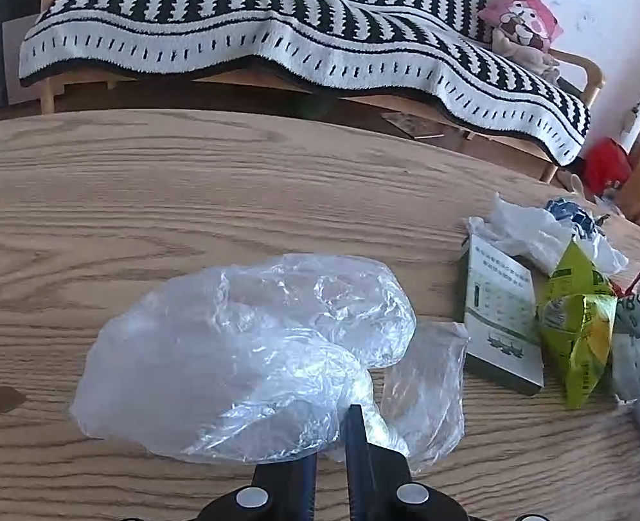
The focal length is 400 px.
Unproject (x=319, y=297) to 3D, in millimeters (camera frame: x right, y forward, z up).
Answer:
(0, 129, -12)

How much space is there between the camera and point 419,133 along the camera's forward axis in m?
1.66

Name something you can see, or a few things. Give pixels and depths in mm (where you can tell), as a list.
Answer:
- striped sofa [297,27]: 816 mm
- round wooden table [35,213]: 206 mm
- crumpled clear plastic bag [247,355]

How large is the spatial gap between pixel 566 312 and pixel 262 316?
0.551 ft

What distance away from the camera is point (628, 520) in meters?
0.14

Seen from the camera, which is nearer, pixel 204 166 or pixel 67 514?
pixel 67 514

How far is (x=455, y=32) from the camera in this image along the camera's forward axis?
4.197ft

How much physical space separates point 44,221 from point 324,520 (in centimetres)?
22.8

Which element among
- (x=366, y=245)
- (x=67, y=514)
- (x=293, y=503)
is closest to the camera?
(x=293, y=503)

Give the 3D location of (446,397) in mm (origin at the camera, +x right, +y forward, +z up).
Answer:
(52, 148, -54)

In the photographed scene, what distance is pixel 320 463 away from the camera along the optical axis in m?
0.14

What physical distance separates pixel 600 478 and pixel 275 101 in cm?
150.6

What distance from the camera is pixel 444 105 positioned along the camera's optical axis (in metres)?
0.98

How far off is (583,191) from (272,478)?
227.4cm

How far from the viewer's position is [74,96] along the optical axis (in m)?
1.25

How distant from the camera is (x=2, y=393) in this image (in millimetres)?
126

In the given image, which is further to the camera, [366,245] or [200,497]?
[366,245]

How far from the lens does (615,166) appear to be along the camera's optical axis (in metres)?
1.88
